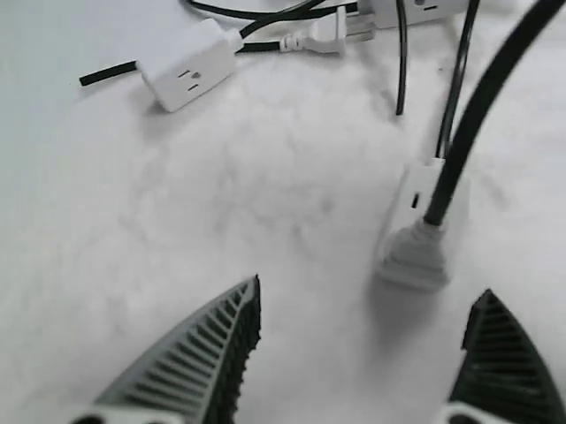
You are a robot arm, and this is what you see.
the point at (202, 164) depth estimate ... 0.187 metres
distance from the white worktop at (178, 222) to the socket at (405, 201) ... 0.098 metres
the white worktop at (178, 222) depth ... 0.181 metres
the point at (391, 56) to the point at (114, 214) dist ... 0.147 metres
